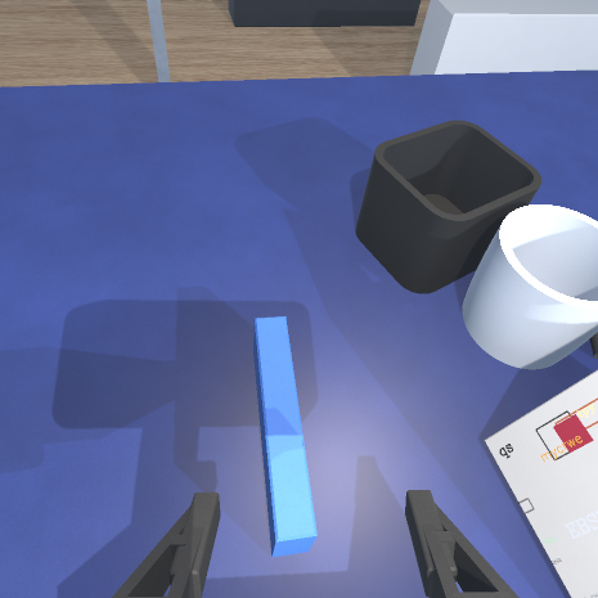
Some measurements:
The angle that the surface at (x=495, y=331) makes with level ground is 86°.
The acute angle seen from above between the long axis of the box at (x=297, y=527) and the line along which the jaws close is 82°.
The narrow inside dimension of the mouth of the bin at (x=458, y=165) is 5 cm.
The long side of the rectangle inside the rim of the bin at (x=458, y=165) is 6 cm.
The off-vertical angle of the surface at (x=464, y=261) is 0°.
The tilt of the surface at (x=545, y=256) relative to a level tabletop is 88°.
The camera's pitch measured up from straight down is 37°.
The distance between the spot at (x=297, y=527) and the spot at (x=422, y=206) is 14 cm.
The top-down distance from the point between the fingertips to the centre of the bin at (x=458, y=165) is 17 cm.
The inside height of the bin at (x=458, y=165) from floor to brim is 5 cm.
